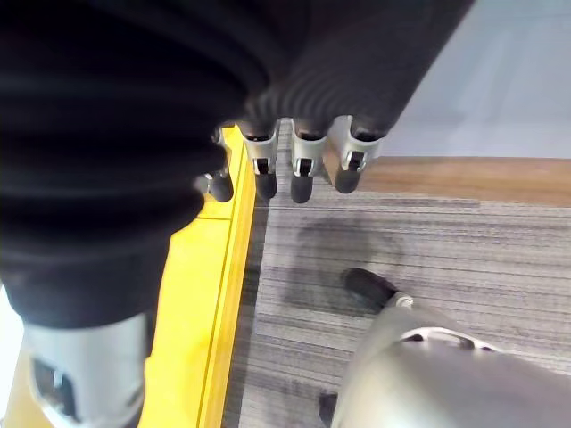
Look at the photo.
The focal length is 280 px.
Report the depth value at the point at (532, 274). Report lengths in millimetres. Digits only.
517

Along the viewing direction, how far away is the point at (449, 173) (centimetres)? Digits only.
48.8

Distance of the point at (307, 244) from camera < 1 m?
yes

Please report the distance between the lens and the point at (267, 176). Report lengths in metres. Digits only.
0.203

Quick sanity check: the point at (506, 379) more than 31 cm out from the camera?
no

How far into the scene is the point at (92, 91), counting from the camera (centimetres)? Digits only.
4.5

